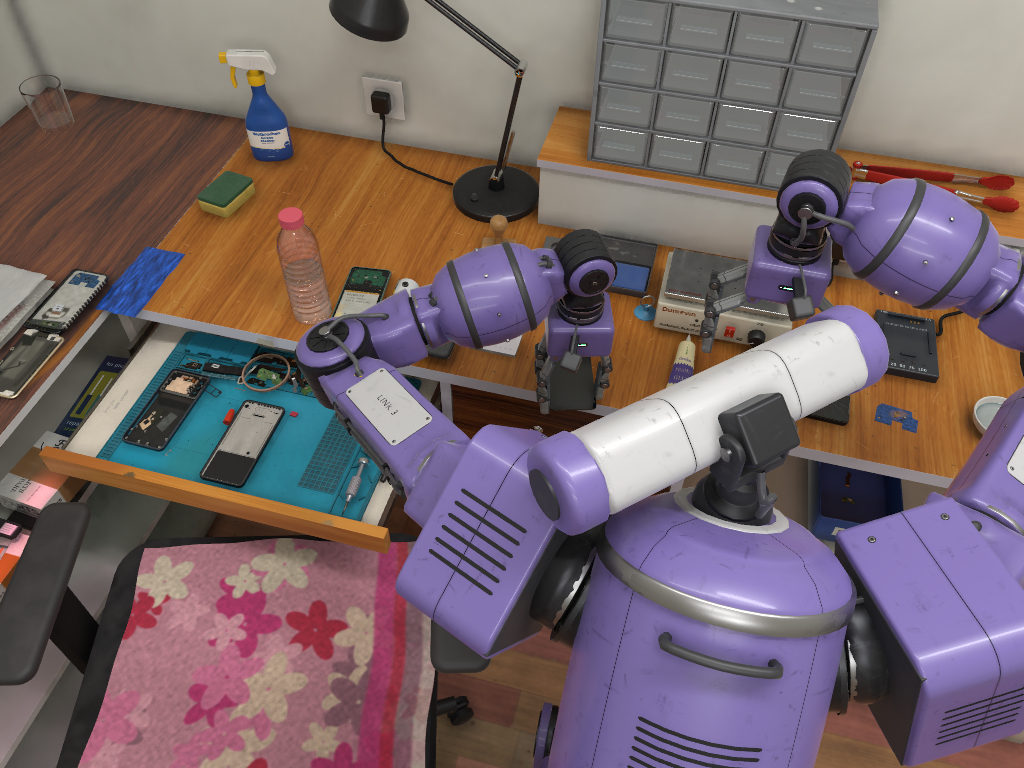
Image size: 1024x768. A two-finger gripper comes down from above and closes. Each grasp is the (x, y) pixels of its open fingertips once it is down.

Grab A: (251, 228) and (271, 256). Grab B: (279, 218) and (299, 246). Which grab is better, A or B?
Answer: B

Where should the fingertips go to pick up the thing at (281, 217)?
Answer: [[275, 234], [312, 227]]

